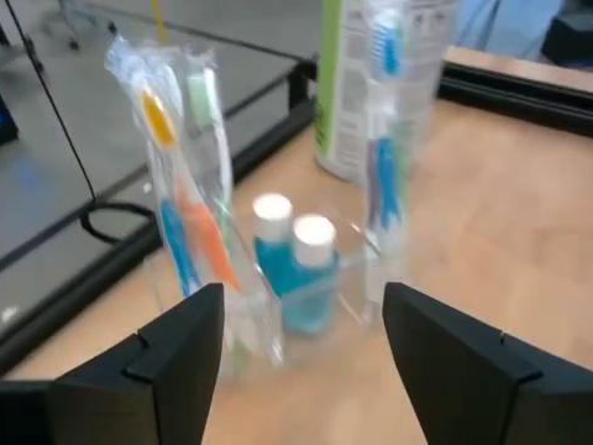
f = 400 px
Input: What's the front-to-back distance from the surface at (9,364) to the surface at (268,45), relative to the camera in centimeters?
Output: 260.6
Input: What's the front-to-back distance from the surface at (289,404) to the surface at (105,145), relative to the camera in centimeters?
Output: 167.8
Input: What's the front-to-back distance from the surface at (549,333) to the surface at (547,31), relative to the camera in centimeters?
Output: 231.5
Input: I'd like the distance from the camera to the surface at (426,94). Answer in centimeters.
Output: 35.0
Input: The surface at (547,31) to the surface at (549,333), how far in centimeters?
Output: 297.4
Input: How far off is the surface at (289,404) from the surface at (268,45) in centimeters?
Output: 296.1
